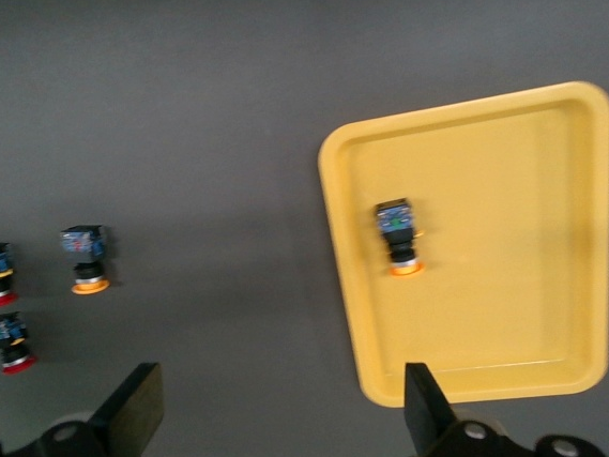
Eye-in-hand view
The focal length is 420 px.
1. what depth is the spot at pixel 116,224 at
Its depth is about 0.497 m.
2. Camera-to-spot at pixel 20,248 range?
About 0.526 m from the camera.
3. please estimate depth for the yellow tray near 344,242
It's about 0.433 m away.
4. Figure out whether the spot at pixel 404,142 or the spot at pixel 217,286 is nearer the camera.
The spot at pixel 404,142 is closest.
